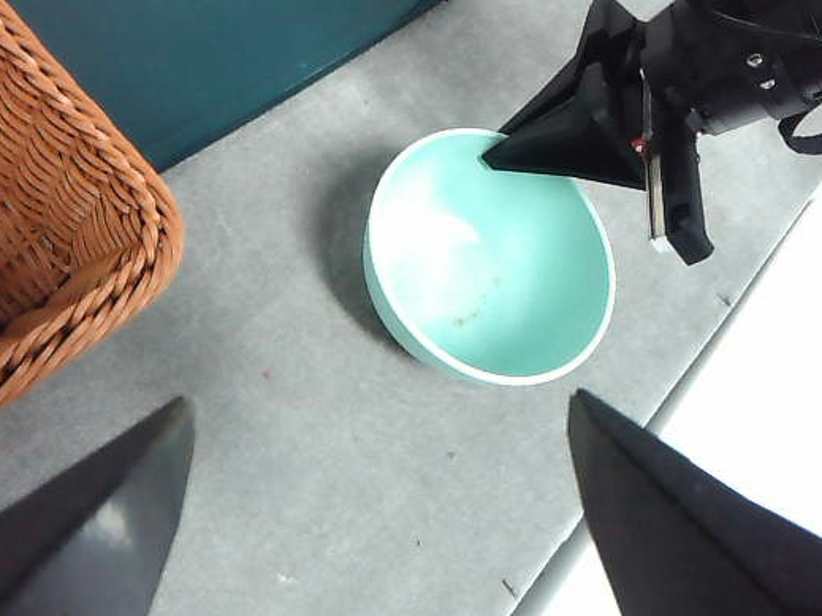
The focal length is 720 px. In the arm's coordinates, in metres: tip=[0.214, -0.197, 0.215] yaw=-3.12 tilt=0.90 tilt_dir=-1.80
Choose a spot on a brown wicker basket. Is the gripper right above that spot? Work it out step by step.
Brown wicker basket: at (49, 220)
Going straight down, the gripper lands at: (242, 544)
Error right in the picture ~ -0.092 m
Error up in the picture ~ 0.115 m
Picture right, in the arm's axes = (cos(yaw), sin(yaw)) = (cos(-3.12), sin(-3.12)) = (-1.000, -0.022)
Picture up, in the arm's axes = (-sin(yaw), cos(yaw)) = (0.022, -1.000)
Move = error right * picture right + error up * picture up = -0.092 * (-1.000, -0.022) + 0.115 * (0.022, -1.000) = (0.095, -0.113) m
New position = tip + move = (0.214, -0.197) + (0.095, -0.113) = (0.309, -0.310) m
Length of the move = sqrt(0.095**2 + (-0.113)**2) = 0.148 m
Lined up (within 0.02 m)? 0.148 >= 0.02, so no
